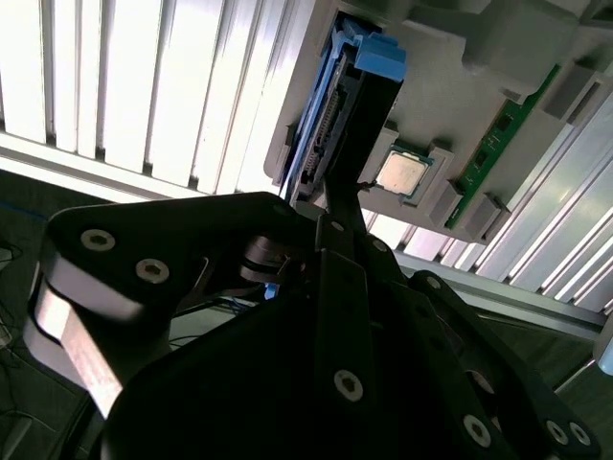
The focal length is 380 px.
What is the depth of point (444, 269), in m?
0.370
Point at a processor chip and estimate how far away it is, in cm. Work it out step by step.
Pixel: (403, 170)
Edges: (392, 192), (411, 154)
Apparent size = √((411 − 392)² + (192 − 154)²) = 42 px
Physical size ≈ 3.3 cm
Depth = focal length × physical size ÷ apparent size = 380 × 3.3 ÷ 42 = 29.9 cm
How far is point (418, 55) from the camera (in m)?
0.259
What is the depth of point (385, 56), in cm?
11.9
